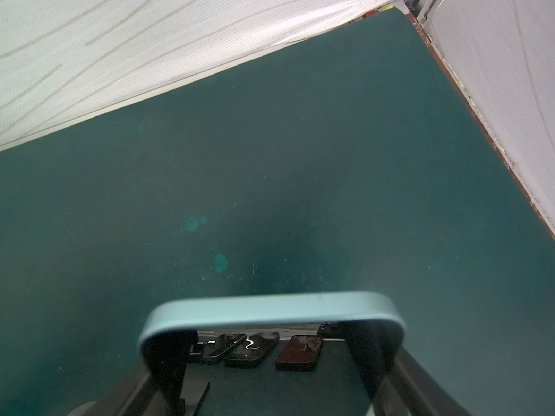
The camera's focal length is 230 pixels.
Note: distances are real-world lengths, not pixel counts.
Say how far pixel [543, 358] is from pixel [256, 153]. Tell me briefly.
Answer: Just about 30.7cm.
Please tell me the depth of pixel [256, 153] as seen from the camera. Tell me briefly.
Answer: Depth: 23.6cm.
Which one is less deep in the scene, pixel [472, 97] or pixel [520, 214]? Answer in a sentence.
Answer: I'd say pixel [520, 214].
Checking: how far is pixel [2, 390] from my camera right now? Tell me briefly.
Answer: 18.9cm, roughly.
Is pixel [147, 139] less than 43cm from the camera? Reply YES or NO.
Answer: YES.
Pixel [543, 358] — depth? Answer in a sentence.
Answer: It's 20.9cm away.
